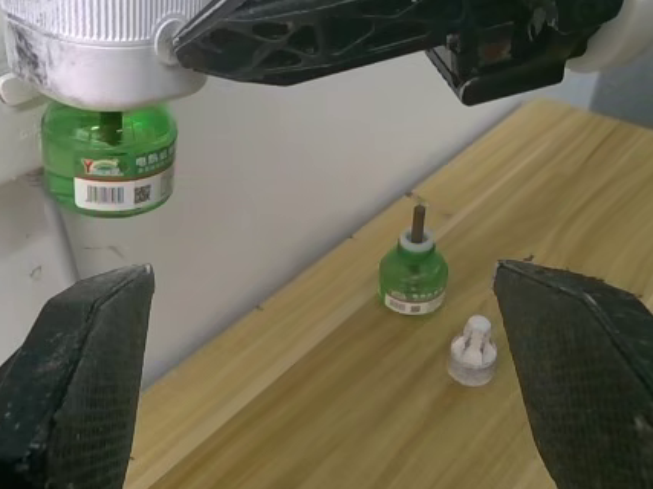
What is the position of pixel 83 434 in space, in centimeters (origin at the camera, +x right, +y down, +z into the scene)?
(-2.6, 2.1, 6.3)

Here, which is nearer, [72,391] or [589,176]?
[72,391]

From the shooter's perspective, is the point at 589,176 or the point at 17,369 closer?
the point at 17,369

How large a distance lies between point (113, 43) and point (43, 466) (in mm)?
123

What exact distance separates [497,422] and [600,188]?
24.9 centimetres

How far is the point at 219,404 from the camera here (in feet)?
1.147

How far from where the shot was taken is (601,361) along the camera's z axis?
7.3cm

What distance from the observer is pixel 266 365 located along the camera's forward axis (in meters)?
0.370

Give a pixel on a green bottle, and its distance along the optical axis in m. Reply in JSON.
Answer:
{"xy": [106, 156], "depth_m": 0.178}

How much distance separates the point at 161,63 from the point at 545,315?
0.118m

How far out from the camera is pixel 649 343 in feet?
0.232

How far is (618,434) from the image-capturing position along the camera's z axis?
7.0cm

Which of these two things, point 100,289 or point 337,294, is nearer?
point 100,289

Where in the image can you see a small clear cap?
(474,350)

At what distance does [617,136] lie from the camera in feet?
1.838

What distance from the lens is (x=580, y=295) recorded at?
80 mm

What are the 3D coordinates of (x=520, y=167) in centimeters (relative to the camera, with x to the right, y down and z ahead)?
(16.4, -6.6, 52.8)

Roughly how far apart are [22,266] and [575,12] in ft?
0.832

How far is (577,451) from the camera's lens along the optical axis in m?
0.077

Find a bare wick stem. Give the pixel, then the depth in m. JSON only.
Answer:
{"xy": [418, 223], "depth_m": 0.390}
